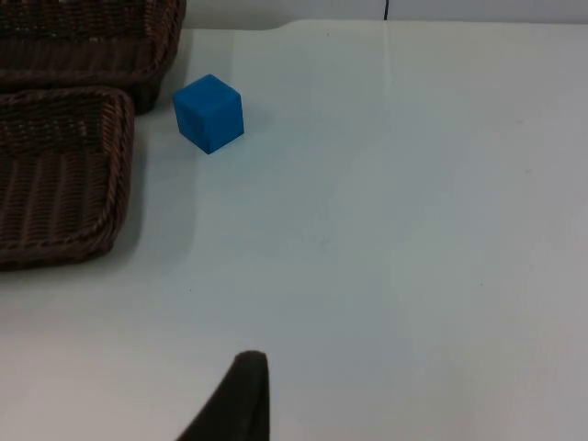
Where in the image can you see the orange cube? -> not visible
Locate a blue cube and estimate the distance from the camera (cm). -> (209, 113), 53.5 cm
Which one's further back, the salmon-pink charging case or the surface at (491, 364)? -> not found
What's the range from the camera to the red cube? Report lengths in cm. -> no red cube in view
Can you tell how far the surface at (66, 315) is from the camera? Report lengths in cm. -> 44.9 cm
Please estimate how far the surface at (390, 177) lies from the surface at (408, 140). Report lengths in cm. -> 6.0 cm
